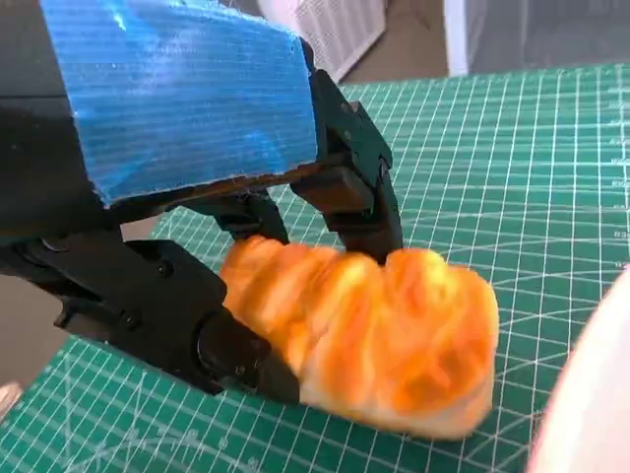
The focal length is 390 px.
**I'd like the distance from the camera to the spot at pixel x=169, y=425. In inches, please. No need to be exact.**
about 7 inches

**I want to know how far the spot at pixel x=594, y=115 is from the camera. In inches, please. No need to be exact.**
about 8 inches

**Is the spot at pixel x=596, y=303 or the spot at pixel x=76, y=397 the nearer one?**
the spot at pixel x=596, y=303

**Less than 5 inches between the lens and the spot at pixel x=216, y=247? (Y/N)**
N

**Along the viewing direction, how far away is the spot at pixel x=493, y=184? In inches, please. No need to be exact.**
about 8 inches

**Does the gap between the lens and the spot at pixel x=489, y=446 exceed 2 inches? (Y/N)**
Y

